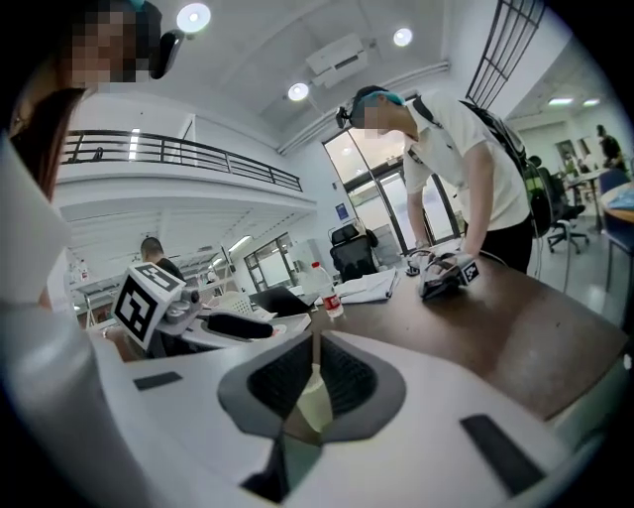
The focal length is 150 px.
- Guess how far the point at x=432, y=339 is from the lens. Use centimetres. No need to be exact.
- 24 centimetres
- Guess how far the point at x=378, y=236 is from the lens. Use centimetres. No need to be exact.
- 370 centimetres
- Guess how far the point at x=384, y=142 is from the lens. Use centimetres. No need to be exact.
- 332 centimetres
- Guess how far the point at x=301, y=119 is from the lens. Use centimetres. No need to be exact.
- 357 centimetres
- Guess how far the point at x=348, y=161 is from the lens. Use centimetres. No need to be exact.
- 383 centimetres
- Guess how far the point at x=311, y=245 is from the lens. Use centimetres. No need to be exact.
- 424 centimetres
